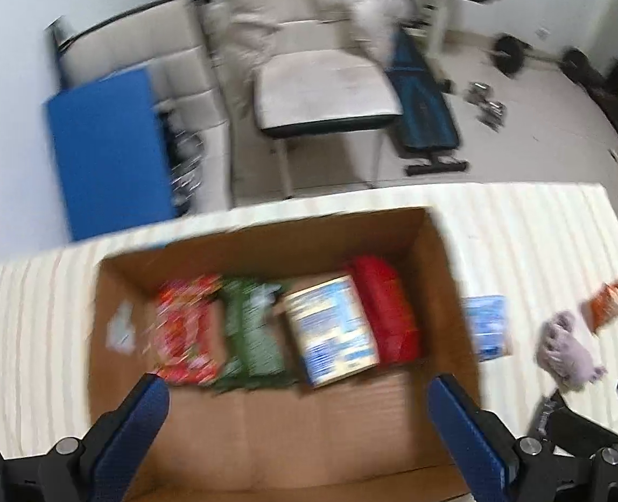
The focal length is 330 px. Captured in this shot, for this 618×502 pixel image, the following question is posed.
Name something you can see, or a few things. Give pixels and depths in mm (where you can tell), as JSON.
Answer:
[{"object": "orange snack bag", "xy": [609, 301]}, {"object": "red floral pack", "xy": [183, 334], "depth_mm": 302}, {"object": "lilac cloth", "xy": [566, 362], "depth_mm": 289}, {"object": "chair", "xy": [327, 92], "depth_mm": 888}, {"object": "open cardboard box", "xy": [278, 431], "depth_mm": 291}, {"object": "blue pack", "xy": [487, 327], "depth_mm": 311}]

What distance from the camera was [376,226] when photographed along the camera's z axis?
11.55 inches

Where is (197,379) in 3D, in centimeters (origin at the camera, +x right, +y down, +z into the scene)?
(-11.0, 12.5, 29.1)

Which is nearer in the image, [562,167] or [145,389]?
[145,389]

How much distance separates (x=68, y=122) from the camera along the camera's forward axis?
0.577m

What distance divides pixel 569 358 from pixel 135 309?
1.672 ft

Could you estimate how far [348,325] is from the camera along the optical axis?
28.8 cm

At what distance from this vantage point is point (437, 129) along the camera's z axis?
1189 mm

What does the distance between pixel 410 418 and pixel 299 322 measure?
0.499 feet

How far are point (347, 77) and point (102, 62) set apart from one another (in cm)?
70.4

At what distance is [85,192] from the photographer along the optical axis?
641 mm

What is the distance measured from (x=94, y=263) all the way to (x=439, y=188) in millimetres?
478

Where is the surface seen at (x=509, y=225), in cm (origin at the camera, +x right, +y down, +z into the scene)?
(27.2, -3.9, 38.5)

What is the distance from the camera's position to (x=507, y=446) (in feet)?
0.203

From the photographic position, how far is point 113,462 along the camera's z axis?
0.062m

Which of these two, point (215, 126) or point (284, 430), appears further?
point (215, 126)

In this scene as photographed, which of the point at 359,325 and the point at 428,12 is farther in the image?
the point at 428,12

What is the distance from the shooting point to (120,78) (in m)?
0.594
